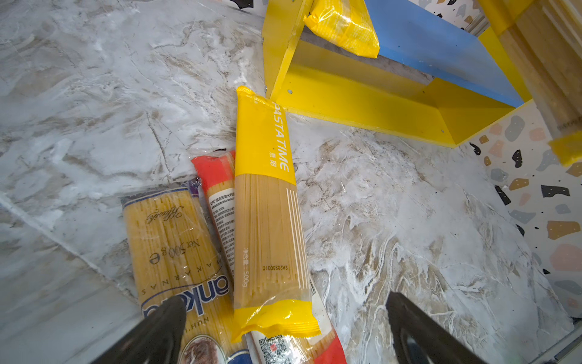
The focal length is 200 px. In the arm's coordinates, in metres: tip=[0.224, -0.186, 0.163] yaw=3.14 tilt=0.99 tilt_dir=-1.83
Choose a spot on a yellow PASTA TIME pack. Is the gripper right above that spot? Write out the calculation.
Yellow PASTA TIME pack: pixel (267, 220)
Spot straight below the gripper: (243, 308)
Offset right in the picture ≈ 0.020 m
Offset up in the picture ≈ 0.078 m
Picture right, in the arm's axes = (cos(yaw), sin(yaw)) = (cos(3.14), sin(3.14)) = (-1.000, 0.002)
Picture up, in the arm's axes = (-sin(yaw), cos(yaw)) = (-0.002, -1.000)
Move = offset right × picture right + offset up × picture up = 0.020 × (-1.000, 0.002) + 0.078 × (-0.002, -1.000) = (-0.020, -0.078) m
Target = tip + move = (0.224, -0.186) + (-0.020, -0.078) = (0.204, -0.264) m
Length of the move = √((-0.020)² + (-0.078)²) = 0.081 m
Lined up (within 0.02 m)? 0.081 ≥ 0.02, so no
